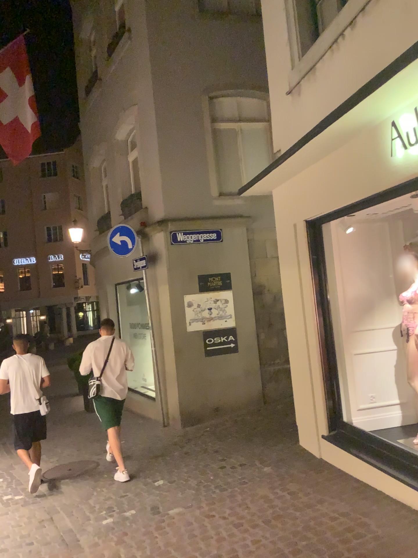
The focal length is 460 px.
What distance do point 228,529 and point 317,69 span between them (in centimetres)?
409

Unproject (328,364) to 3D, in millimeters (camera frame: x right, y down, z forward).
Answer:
(1281, 966, 4918)

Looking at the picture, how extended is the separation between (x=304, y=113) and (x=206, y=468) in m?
3.85

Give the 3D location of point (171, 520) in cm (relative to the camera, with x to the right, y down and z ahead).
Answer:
(-30, 208, 389)

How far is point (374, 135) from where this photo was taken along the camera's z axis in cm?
349

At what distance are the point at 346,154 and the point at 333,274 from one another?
56.4 inches

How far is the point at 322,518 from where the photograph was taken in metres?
3.55

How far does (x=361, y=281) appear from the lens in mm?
4840

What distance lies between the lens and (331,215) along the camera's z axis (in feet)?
13.9

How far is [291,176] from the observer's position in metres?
4.70

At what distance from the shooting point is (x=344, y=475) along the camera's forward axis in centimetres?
429

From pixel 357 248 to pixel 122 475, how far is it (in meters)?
3.48

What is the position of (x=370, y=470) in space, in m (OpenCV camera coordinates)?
(1.39, 1.70, 3.98)

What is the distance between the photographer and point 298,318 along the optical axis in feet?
16.4

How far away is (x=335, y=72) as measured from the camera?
13.3 ft

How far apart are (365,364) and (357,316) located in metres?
0.50

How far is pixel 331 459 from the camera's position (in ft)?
15.0
